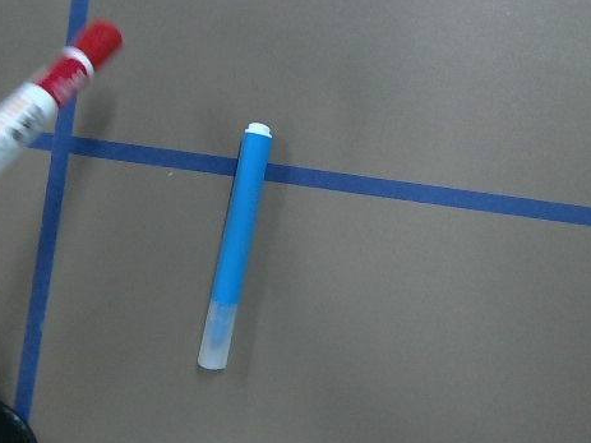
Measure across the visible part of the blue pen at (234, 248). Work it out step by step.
True span ≈ 13.6 cm
Edge pixels: (210, 369), (260, 124)
Span in pixels = √((260 − 210)² + (369 − 124)²) = 250 px
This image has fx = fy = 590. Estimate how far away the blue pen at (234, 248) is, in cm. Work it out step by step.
Depth = focal length × true span ÷ span in pixels = 590 × 13.6 ÷ 250 = 32.1 cm
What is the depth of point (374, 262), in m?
0.325
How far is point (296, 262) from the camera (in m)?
0.326
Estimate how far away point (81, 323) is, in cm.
32.9
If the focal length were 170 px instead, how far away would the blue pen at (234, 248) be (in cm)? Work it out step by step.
Depth = focal length × true span ÷ span in pixels = 170 × 13.6 ÷ 250 = 9.2 cm
